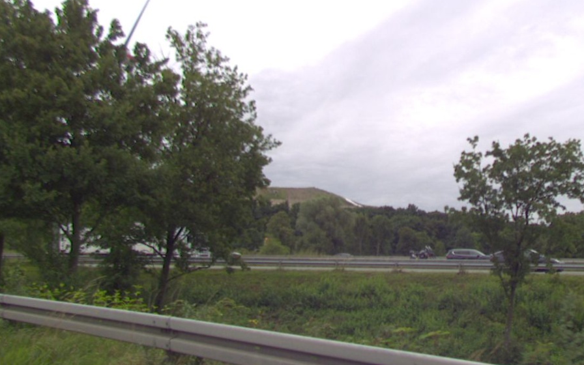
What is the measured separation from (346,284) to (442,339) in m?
9.60

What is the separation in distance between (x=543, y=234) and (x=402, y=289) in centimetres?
1224

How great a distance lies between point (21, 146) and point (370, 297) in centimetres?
2394

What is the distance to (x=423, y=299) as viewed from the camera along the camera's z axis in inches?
1391

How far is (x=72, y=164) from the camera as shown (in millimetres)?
16828

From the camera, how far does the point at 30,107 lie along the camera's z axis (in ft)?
56.8

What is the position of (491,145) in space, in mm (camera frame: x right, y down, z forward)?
(8897, -1610, 28261)

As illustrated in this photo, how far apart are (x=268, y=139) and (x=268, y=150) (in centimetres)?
48

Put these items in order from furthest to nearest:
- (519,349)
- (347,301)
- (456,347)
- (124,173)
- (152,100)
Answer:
(347,301), (456,347), (519,349), (152,100), (124,173)

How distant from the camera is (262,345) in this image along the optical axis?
33.3 meters

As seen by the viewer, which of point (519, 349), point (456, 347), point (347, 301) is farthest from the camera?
point (347, 301)

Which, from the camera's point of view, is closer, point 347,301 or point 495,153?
point 495,153

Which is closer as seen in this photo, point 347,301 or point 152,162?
point 152,162

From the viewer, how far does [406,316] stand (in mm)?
33529

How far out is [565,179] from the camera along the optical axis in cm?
2656

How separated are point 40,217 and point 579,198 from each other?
20897 mm

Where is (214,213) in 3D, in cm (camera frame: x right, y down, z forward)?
(-269, 110, 2380)

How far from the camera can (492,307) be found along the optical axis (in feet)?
106

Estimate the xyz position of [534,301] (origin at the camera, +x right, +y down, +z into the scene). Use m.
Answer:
(12.56, 5.99, 32.17)

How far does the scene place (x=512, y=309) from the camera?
2723 cm

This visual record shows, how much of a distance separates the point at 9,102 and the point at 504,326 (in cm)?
2443

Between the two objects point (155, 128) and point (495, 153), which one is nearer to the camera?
point (155, 128)

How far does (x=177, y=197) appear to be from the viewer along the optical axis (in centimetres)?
2170
